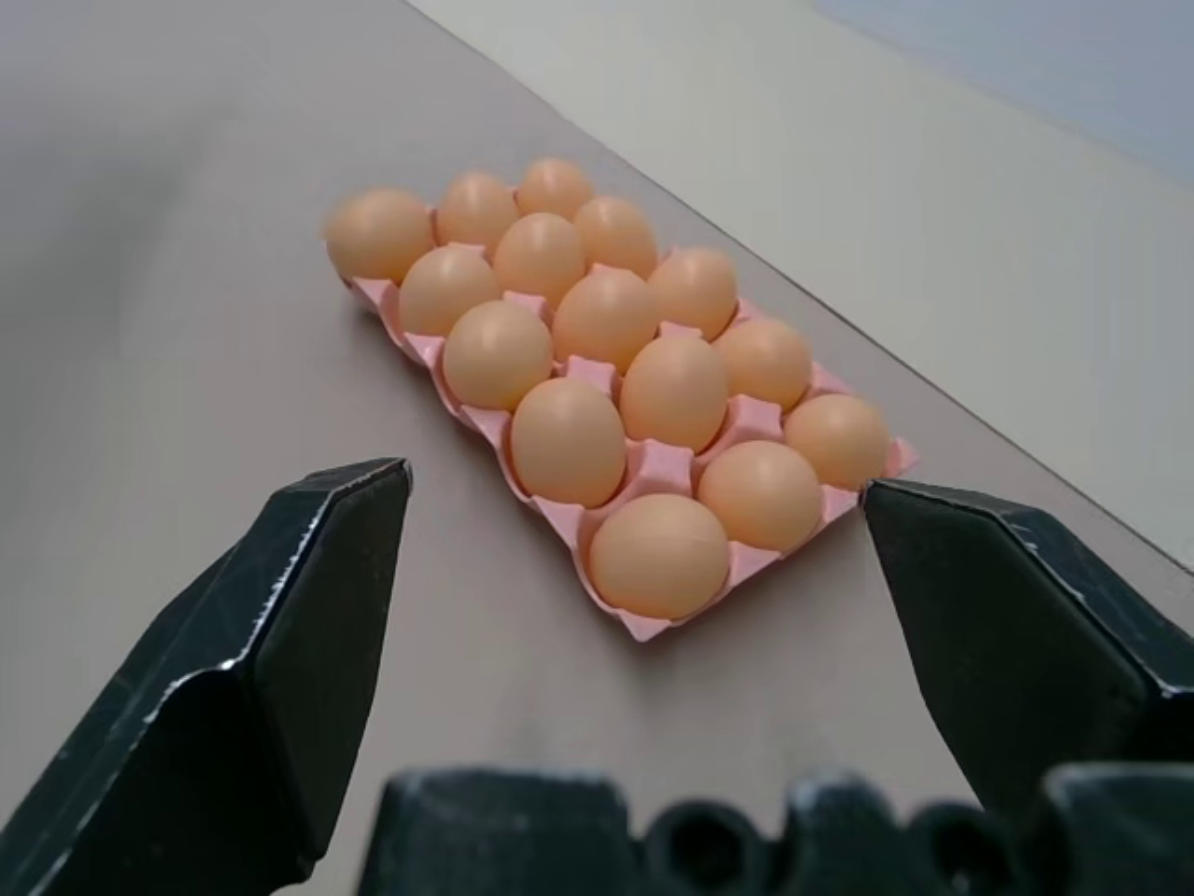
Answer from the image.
| breadth of the egg at 661,549 (cm) | 4.3 |
